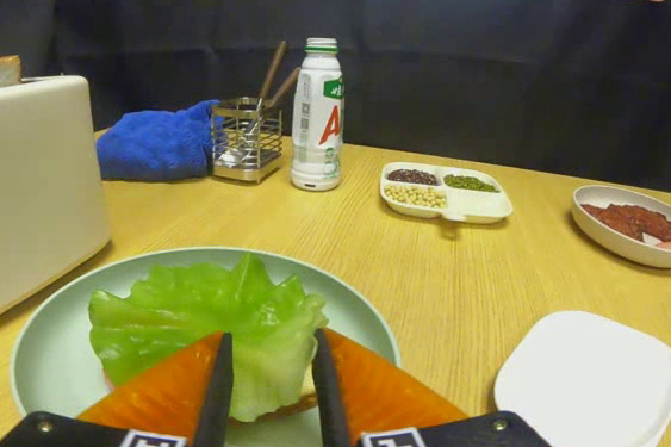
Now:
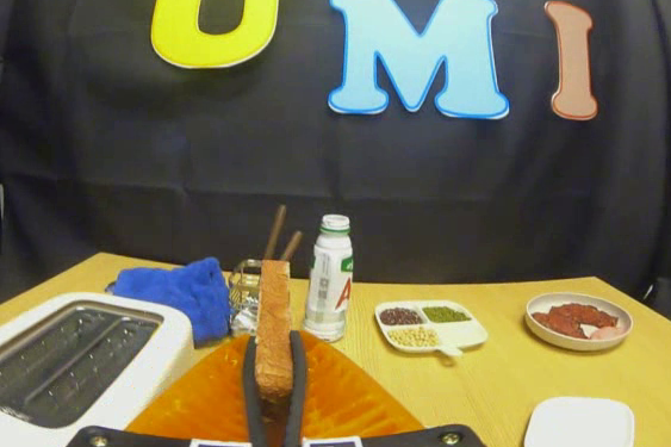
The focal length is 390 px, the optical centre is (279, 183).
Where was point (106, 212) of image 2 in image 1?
[146, 80]
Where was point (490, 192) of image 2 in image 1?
[539, 60]
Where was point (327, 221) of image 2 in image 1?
[311, 39]
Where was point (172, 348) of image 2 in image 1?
[37, 91]
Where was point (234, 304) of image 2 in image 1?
[223, 141]
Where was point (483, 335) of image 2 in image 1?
[507, 210]
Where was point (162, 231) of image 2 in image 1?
[194, 98]
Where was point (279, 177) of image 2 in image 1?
[304, 35]
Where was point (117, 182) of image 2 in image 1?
[155, 55]
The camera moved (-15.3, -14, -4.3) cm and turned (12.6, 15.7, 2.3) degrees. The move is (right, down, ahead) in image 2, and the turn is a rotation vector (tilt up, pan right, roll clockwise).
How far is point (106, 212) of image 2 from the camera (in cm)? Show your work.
Same point in image 1: (146, 80)
Lens distortion: too large to triangulate
Depth by eye ≈ 79.4 cm
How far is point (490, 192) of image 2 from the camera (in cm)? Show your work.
Same point in image 1: (539, 60)
Lens distortion: too large to triangulate
Depth by eye ≈ 69.8 cm
